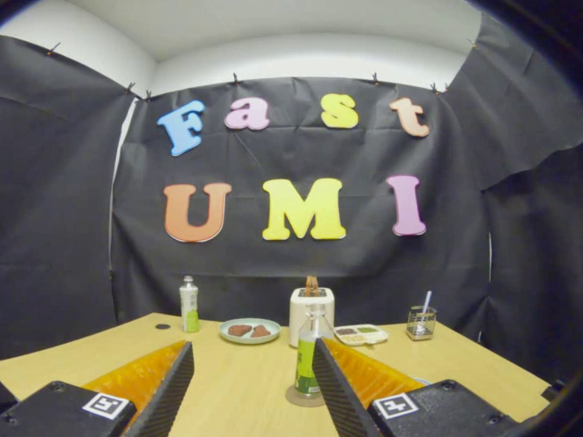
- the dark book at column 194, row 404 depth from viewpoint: no dark book in view
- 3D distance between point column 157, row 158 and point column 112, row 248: 0.546 meters
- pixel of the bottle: column 307, row 360
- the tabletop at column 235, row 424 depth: 0.237 meters
